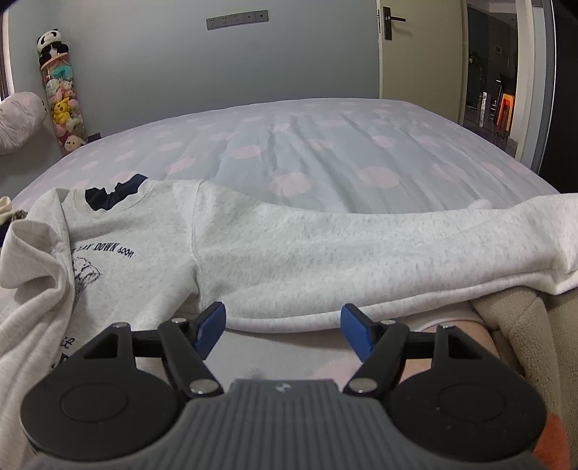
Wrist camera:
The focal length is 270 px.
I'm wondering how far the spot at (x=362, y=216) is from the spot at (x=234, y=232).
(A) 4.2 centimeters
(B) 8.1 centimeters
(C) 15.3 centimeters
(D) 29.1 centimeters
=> (C) 15.3 centimeters
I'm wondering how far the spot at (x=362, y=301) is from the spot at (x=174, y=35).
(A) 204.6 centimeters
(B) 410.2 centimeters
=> (A) 204.6 centimeters
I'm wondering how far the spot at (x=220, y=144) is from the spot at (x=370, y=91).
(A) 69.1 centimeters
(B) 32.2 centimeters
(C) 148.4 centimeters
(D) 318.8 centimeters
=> (C) 148.4 centimeters
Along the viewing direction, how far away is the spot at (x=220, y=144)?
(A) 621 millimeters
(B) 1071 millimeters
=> (A) 621 millimeters
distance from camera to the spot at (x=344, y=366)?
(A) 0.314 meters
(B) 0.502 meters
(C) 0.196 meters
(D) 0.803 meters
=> (C) 0.196 meters
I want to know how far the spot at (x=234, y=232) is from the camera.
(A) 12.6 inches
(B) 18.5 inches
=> (A) 12.6 inches
